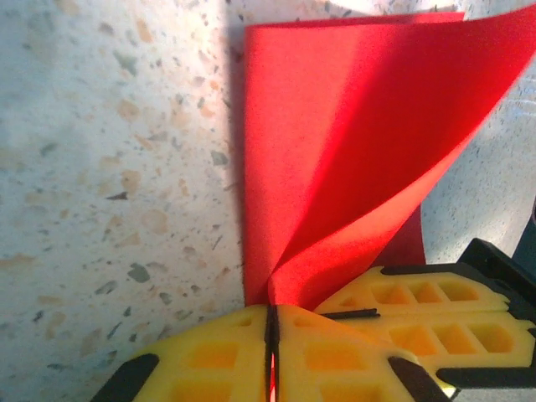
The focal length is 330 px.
hand lateral shift for the red paper @ (363, 108): right: 2.2 cm
the red paper @ (363, 108) forward offset from the fingertips along the gripper's pointing direction: 1.3 cm
